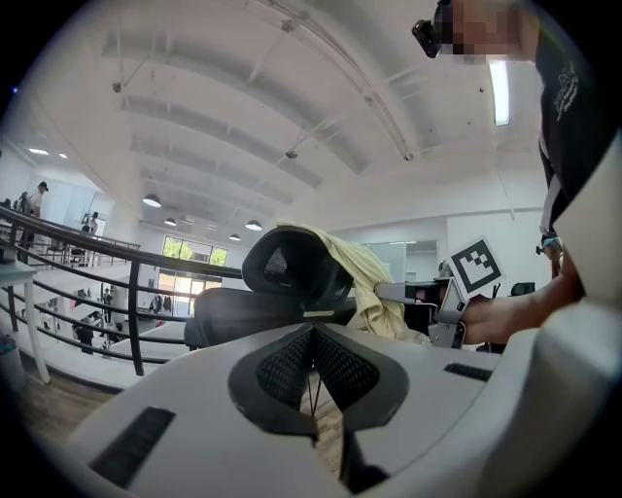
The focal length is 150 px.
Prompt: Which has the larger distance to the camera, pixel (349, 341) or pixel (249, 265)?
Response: pixel (249, 265)

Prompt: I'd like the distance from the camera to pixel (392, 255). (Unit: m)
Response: 4.04

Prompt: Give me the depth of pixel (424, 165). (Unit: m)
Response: 2.15

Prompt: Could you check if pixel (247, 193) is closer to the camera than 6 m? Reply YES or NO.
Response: YES.

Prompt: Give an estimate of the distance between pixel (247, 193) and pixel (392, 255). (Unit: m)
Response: 4.98

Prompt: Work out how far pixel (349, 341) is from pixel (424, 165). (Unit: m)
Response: 3.37

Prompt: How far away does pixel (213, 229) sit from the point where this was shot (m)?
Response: 5.61

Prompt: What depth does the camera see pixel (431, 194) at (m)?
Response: 2.03

